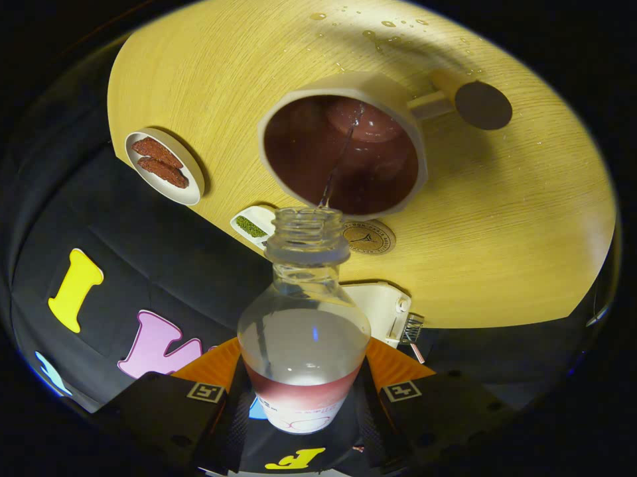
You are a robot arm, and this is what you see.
Estimate how far from the lens the point at [288, 156] is. approx. 5.1 inches
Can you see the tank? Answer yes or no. no
Does this frame include the pale cup? Answer yes or no. yes
Tell me if the small round dish at pixel [164, 165] is nearer to the camera than 30 inches. Answer yes or no. yes
Ranking the point at [249, 106] and the small white dish at pixel [256, 225] by distance from the camera, which comes out farther? the small white dish at pixel [256, 225]
